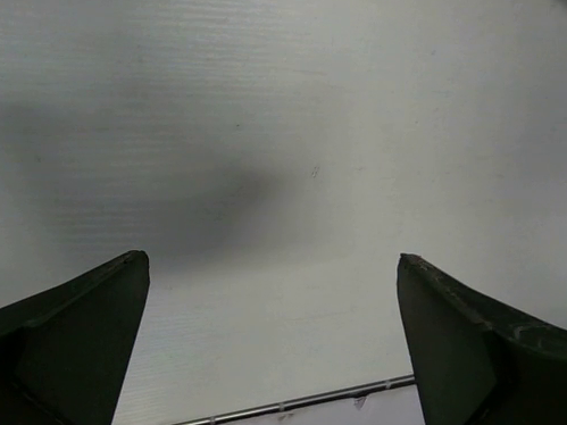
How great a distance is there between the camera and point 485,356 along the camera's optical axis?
0.081 metres

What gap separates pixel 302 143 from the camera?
211 millimetres

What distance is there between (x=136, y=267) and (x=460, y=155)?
187mm

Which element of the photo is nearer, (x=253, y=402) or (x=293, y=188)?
(x=293, y=188)

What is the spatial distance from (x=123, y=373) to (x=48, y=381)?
43 mm

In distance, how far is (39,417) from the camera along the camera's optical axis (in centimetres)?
8.7

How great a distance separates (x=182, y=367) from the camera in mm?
278

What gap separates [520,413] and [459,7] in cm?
18.1

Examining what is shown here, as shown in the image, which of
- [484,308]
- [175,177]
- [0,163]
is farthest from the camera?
[175,177]

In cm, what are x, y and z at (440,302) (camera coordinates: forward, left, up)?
(10.6, -3.7, -2.2)

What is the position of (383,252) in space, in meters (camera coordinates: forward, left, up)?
(0.275, -0.062, -0.025)

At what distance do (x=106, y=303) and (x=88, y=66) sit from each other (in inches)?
3.69

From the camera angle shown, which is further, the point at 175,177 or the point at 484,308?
the point at 175,177

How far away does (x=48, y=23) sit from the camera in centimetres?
15.2

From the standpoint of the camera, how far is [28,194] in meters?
0.184

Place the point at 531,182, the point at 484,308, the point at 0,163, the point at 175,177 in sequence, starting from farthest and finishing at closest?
the point at 531,182
the point at 175,177
the point at 0,163
the point at 484,308

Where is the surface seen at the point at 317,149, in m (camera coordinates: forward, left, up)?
(0.216, -0.017, 0.030)

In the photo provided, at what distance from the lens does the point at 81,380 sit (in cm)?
10.4

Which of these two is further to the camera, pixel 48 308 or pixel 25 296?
pixel 25 296

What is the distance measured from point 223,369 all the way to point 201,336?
0.129 feet

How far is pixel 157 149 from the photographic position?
19.0 cm

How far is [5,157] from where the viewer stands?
17.2 centimetres

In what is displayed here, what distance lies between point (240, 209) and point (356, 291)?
108 mm
